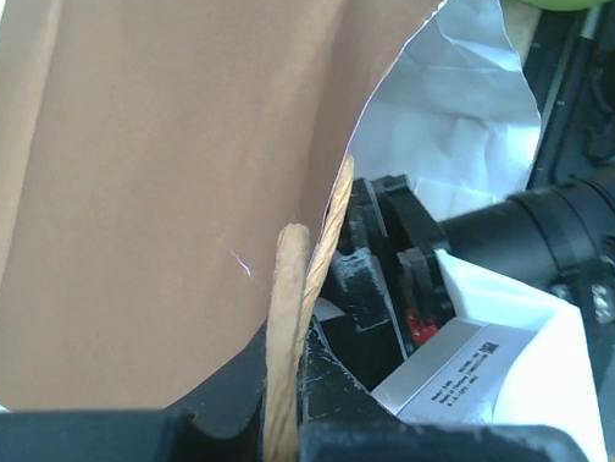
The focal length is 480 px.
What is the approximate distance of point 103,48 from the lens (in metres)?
0.22

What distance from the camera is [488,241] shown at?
0.533ft

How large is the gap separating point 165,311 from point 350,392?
10.9 centimetres

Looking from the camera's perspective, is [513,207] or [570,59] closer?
[513,207]

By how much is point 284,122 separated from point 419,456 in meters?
0.13

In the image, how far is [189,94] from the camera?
183 millimetres

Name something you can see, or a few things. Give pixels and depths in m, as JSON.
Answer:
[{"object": "brown paper bag", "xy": [155, 153], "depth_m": 0.189}]

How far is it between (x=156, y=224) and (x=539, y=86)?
14.04 inches

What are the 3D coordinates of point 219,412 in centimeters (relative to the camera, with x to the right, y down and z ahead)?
(-1.4, 2.8, 7.4)

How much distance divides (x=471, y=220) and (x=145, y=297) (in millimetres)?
126

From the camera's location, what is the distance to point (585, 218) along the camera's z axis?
0.523ft

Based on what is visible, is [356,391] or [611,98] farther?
[611,98]

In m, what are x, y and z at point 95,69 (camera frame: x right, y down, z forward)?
(-0.098, -0.075, 0.223)

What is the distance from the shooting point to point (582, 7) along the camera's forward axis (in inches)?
14.67

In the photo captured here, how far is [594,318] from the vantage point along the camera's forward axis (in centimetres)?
15.9

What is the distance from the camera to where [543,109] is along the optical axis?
1.312 feet

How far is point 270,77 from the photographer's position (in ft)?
0.52

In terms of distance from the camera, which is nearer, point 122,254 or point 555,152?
point 122,254
